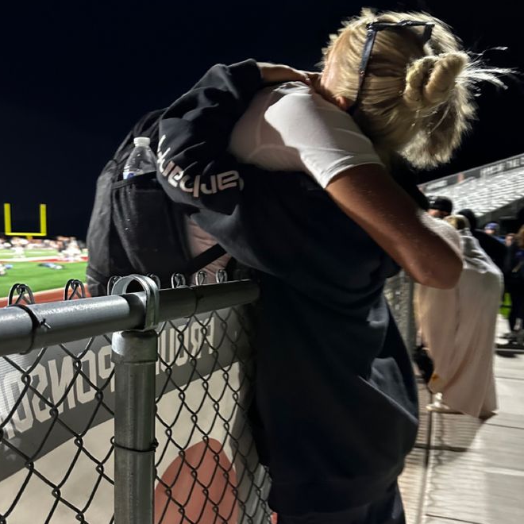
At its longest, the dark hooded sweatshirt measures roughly 30.4 in.
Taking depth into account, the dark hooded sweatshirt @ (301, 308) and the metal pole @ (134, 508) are 18.3 in apart.
